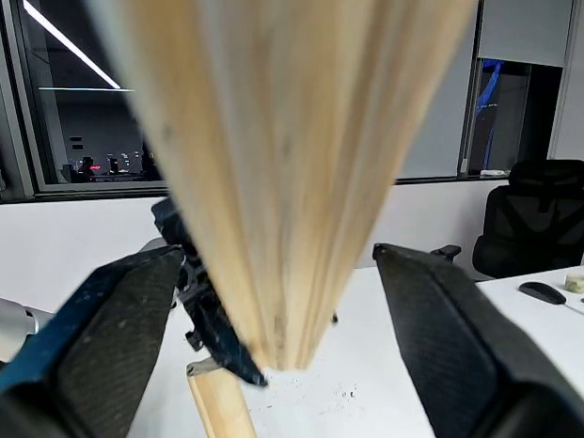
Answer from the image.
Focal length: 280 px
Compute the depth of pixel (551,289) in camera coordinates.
Around 29.4 inches.
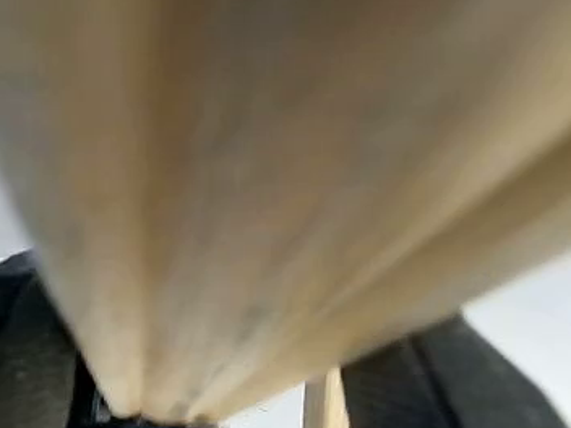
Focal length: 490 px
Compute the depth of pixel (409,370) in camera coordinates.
Around 2.6 inches.
